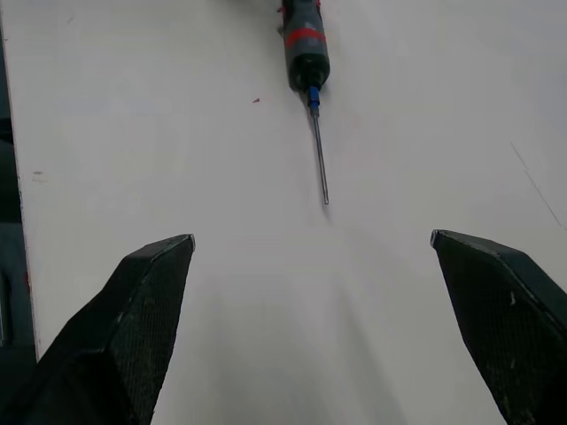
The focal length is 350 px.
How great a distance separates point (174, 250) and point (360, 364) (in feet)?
0.55

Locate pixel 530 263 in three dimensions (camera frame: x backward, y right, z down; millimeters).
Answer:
(-71, 52, 10)

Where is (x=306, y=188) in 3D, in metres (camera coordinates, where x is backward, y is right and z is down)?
(-0.265, 0.021, -0.019)

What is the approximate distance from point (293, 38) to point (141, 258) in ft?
0.88

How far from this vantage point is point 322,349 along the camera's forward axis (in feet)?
0.69

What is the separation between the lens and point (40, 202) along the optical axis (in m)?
0.21

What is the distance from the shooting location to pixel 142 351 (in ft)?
0.22

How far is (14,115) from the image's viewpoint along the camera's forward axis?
0.774ft

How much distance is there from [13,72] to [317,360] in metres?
0.29

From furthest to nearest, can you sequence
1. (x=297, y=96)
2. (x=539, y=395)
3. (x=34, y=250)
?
(x=297, y=96) → (x=34, y=250) → (x=539, y=395)

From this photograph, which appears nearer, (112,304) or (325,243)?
(112,304)

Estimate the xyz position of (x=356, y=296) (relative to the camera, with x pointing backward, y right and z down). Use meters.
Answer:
(-0.232, 0.051, 0.055)

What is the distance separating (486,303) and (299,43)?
0.26 metres

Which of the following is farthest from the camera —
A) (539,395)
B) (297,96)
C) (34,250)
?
(297,96)

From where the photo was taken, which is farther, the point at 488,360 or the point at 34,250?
the point at 34,250

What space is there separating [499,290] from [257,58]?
29.1cm

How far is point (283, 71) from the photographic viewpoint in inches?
12.26

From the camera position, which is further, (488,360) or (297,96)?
(297,96)

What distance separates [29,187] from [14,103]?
6.9 cm

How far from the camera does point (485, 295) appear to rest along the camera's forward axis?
0.08m

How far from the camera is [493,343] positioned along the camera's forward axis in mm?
73

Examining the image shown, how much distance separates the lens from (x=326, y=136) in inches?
11.49

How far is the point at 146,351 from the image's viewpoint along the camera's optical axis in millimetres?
68
